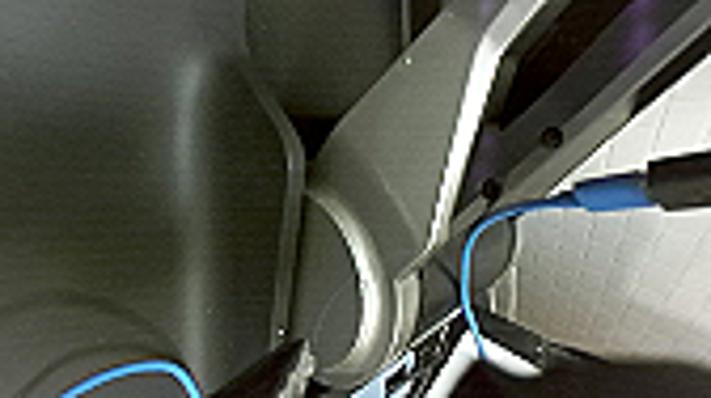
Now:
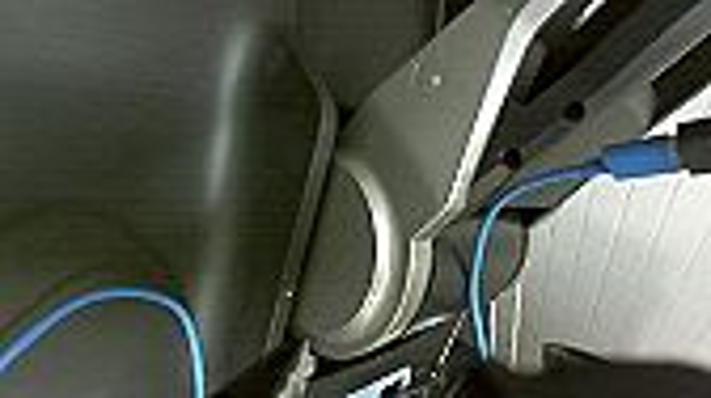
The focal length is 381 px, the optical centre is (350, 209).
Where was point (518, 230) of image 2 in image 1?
[505, 224]
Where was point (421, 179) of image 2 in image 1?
[399, 216]
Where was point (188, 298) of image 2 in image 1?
[179, 352]
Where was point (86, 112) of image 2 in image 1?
[32, 199]
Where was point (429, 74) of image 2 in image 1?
[397, 103]
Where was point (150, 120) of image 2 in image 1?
[104, 190]
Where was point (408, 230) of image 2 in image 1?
[391, 271]
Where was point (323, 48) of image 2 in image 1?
[283, 59]
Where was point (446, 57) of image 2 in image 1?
[414, 80]
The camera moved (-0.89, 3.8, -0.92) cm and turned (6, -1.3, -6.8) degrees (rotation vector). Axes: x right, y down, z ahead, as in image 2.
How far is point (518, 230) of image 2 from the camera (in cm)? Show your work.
In image 1: (505, 224)
Lens distortion: small
Without the rotation = (505, 224) rotated by (-6, 1.3, 6.8) degrees = (512, 284)
Parallax in y = 284 − 230 = 54 px
Pixels from centre = 284 − 209 = 75 px
Depth = (focal length × move down − pixels from centre × move ahead) ÷ parallax = (381 × 3.8 − 75 × (-0.92)) ÷ 54 = (1447.8 − (-69)) ÷ 54 = 1516.8 ÷ 54 = 28.1 cm
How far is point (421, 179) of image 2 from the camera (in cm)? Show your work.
In image 1: (399, 216)
Lens distortion: small
Without the rotation = (399, 216) rotated by (-6, 1.3, 6.8) degrees = (405, 262)
Parallax in y = 262 − 179 = 83 px
Pixels from centre = 262 − 209 = 53 px
Depth = (focal length × move down − pixels from centre × move ahead) ÷ parallax = (381 × 3.8 − 53 × (-0.92)) ÷ 83 = (1447.8 − (-48.76)) ÷ 83 = 1496.56 ÷ 83 = 18.0 cm
